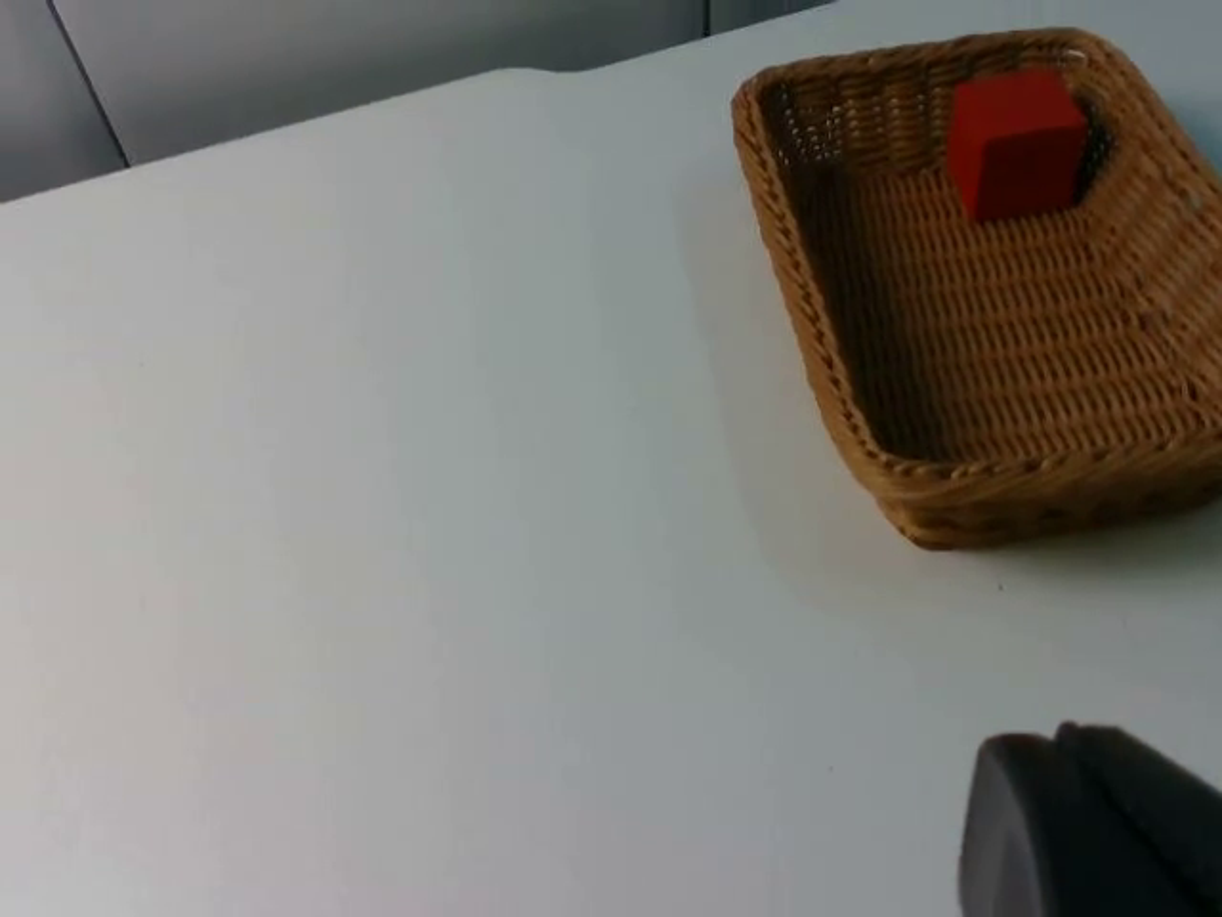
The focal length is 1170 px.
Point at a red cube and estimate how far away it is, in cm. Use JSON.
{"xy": [1016, 144], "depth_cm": 55.7}
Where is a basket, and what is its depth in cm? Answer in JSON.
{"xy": [1016, 373], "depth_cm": 52.9}
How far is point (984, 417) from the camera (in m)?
0.516
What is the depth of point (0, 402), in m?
0.594
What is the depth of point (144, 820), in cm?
43.7
